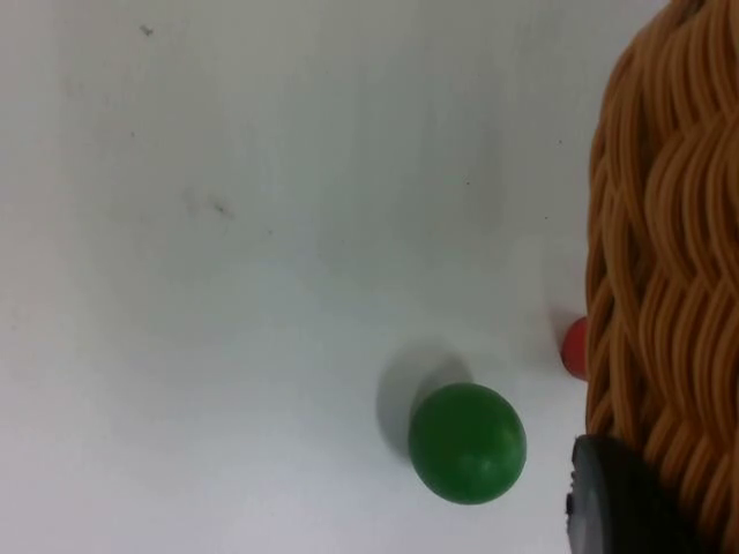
Point (342, 189) is at a depth of 26 cm.
The camera sees point (228, 167) at a depth of 24 cm.
Measured from the camera, point (150, 276) is 23 cm away.
